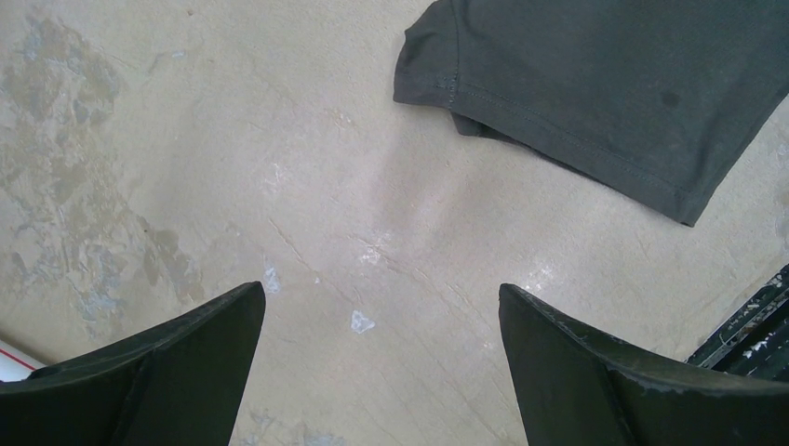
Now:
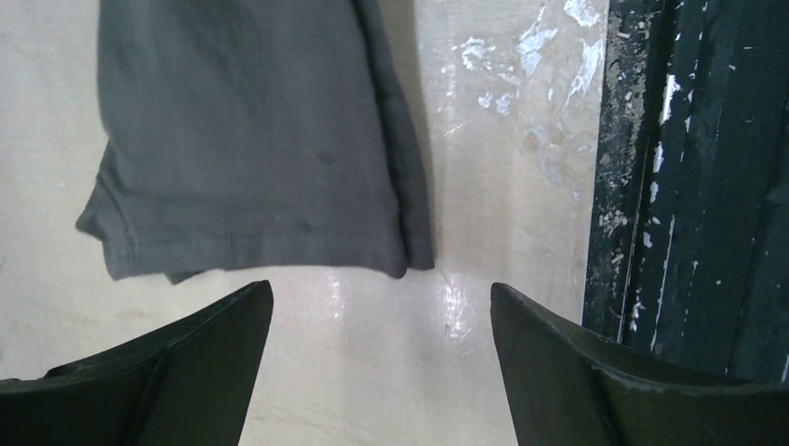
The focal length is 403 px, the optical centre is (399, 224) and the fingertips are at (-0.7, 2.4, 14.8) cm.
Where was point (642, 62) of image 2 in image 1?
out of view
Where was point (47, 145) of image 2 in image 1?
out of view
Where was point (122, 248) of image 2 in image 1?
[443, 79]
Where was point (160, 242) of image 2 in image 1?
[487, 92]
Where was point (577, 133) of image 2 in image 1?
out of view
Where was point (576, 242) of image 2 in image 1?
[757, 280]
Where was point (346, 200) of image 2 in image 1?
[659, 142]
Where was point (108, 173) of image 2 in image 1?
[461, 4]
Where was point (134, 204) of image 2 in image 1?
[473, 45]
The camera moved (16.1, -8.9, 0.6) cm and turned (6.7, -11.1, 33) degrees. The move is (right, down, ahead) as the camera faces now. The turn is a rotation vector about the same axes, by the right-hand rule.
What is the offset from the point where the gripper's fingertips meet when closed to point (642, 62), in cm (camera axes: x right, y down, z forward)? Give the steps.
Match in image 1: out of view, so can't triangulate
Depth by eye ≈ 15.9 cm
Right of the camera ≈ 9.7 cm
Down from the camera ≈ -6.5 cm
From the fingertips = (right, down, depth) − fingertips = (9.7, -6.5, 15.9) − (-0.7, 2.4, 14.8) = (10.4, -8.9, 1.1) cm
Between the fingers? no
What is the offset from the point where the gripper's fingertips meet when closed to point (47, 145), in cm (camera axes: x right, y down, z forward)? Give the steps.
Match in image 1: out of view, so can't triangulate
Depth by eye ≈ 23.6 cm
Right of the camera ≈ -20.9 cm
Down from the camera ≈ -4.7 cm
From the fingertips = (right, down, depth) − fingertips = (-20.9, -4.7, 23.6) − (-0.7, 2.4, 14.8) = (-20.2, -7.1, 8.8) cm
Between the fingers? no
